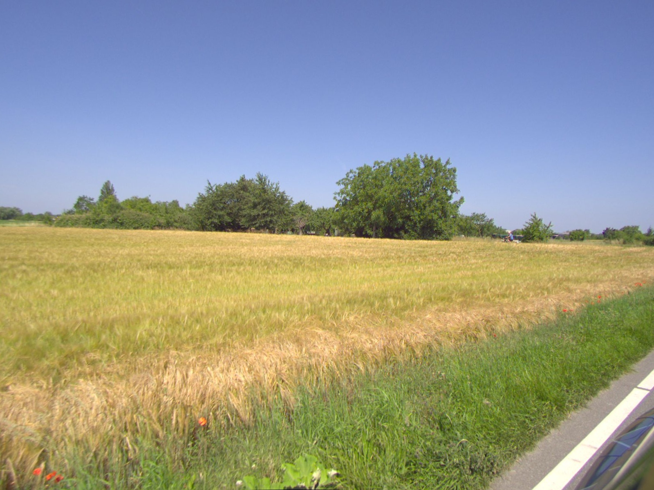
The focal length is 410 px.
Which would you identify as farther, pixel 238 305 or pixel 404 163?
pixel 404 163

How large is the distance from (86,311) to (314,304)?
4707 mm

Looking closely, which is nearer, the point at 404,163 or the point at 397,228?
the point at 404,163

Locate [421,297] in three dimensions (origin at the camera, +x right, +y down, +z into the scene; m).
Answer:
(2.18, 1.18, 9.60)

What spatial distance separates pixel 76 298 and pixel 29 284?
2.38 m

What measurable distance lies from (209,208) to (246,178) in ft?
34.4

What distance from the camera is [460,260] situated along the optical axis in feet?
80.8

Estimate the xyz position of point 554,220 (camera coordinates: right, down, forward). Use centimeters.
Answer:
(3198, -334, 5947)

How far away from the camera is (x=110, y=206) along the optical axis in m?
63.5

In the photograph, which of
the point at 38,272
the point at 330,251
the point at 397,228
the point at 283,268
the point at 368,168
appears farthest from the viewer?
the point at 397,228

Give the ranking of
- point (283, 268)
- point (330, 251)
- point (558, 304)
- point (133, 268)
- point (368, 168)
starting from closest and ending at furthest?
1. point (558, 304)
2. point (133, 268)
3. point (283, 268)
4. point (330, 251)
5. point (368, 168)

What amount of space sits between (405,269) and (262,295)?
9.35 m

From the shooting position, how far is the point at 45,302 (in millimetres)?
8462

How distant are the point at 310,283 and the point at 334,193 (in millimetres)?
41131

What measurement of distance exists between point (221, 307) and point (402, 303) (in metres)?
3.87

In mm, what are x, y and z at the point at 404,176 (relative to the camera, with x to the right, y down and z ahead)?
(8821, -7617, 47209)

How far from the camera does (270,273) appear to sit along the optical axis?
15.9 meters

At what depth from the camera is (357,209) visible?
51414 mm

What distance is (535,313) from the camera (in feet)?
26.5

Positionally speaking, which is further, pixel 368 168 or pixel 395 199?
pixel 368 168

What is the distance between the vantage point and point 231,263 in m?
17.1

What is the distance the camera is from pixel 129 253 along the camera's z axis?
69.2 ft

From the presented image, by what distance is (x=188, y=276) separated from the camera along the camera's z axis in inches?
509
